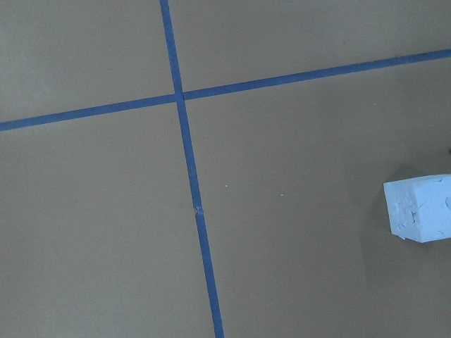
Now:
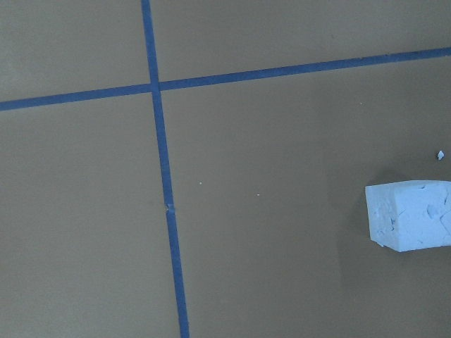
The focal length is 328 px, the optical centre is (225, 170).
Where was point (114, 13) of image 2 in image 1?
[139, 29]
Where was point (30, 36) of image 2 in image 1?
[61, 55]
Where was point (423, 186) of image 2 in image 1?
[440, 180]
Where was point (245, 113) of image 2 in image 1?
[266, 117]
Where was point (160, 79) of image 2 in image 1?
[184, 90]
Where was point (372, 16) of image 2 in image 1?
[381, 22]
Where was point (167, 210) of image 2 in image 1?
[196, 212]
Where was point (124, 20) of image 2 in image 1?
[148, 35]
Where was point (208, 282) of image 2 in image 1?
[237, 280]
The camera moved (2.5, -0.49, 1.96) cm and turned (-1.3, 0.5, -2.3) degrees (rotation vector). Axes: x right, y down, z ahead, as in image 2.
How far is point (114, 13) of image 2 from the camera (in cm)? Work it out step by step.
In image 1: (139, 29)
Lens distortion: small
Without the rotation = (139, 29) rotated by (1.3, -0.5, 2.3) degrees = (141, 16)
Parallax in x = 141 - 114 = 27 px
Pixels from centre = 141 - 225 = -84 px
Depth = (focal length * move right - pixels from centre * move ahead) / parallax = (328 * 2.5 - (-84) * 1.96) / 27 = (820 - (-164.64)) / 27 = 984.64 / 27 = 36.5 cm
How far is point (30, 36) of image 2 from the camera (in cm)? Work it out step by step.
In image 1: (61, 55)
Lens distortion: small
Without the rotation = (61, 55) rotated by (1.3, -0.5, 2.3) degrees = (61, 39)
Parallax in x = 61 - 30 = 31 px
Pixels from centre = 61 - 225 = -164 px
Depth = (focal length * move right - pixels from centre * move ahead) / parallax = (328 * 2.5 - (-164) * 1.96) / 31 = (820 - (-321.44)) / 31 = 1141.44 / 31 = 36.8 cm
